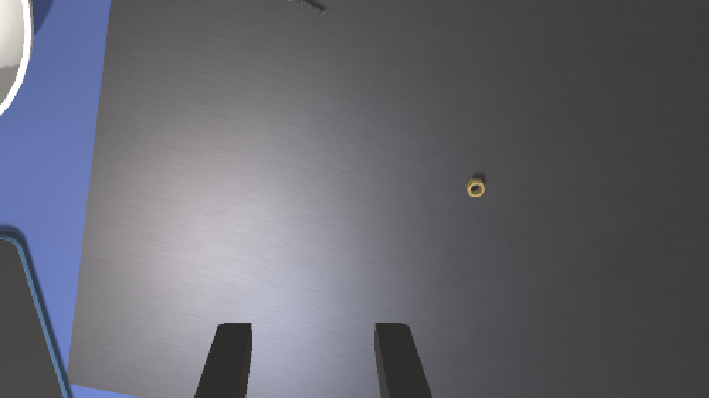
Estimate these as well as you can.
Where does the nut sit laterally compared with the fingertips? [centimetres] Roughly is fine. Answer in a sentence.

Measured left/right from the fingertips, the nut sits 10 cm to the right.

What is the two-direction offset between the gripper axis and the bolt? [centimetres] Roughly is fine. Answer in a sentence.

Pointing the fingers straight at the bolt calls for a shift of 1 cm to the left and 4 cm up.

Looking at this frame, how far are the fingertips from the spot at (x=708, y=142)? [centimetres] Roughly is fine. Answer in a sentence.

From the fingertips, the distance to the spot at (x=708, y=142) comes to 31 cm.

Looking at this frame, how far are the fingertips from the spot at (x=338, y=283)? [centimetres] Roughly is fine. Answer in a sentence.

The Euclidean distance from the gripper fingertips to the spot at (x=338, y=283) is 25 cm.

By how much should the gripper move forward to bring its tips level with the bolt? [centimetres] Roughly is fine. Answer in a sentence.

The axial distance from the jaws to the bolt is 21 cm.

